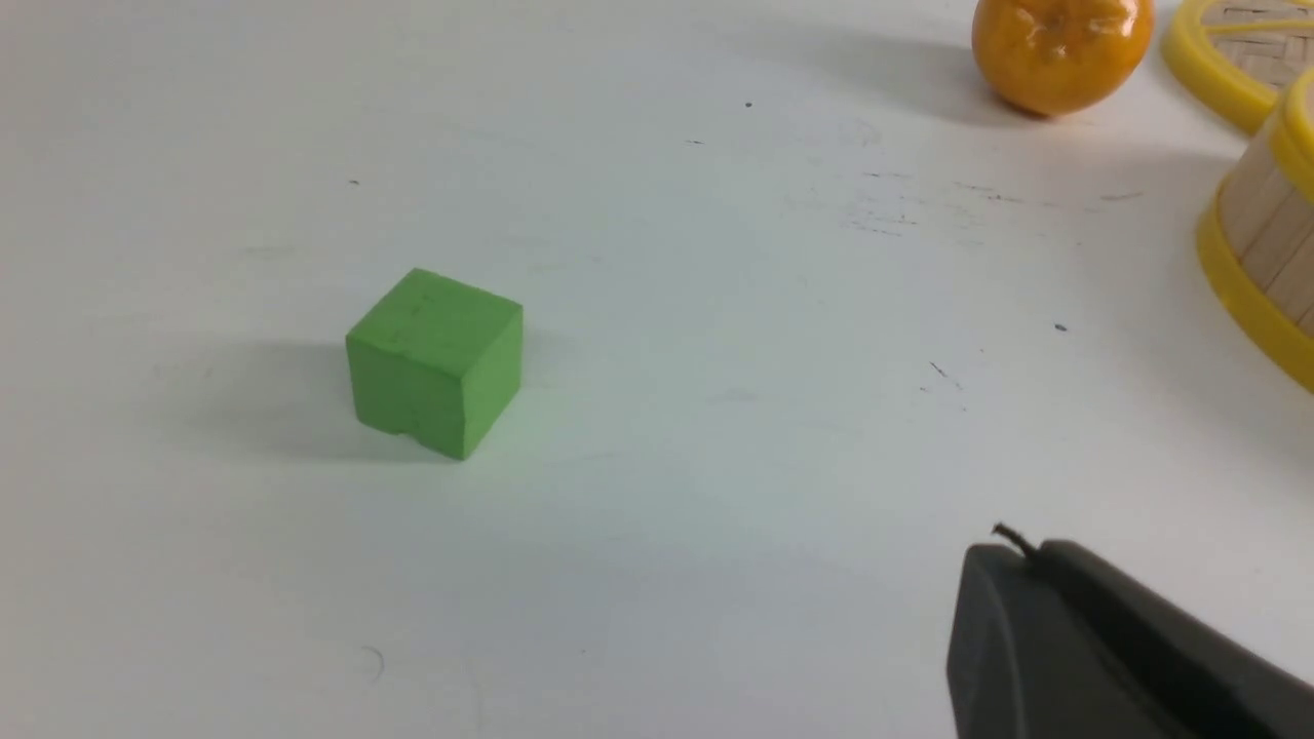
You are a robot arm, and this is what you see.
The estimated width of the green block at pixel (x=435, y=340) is 5 cm.
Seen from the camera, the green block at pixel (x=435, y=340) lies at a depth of 24 cm.
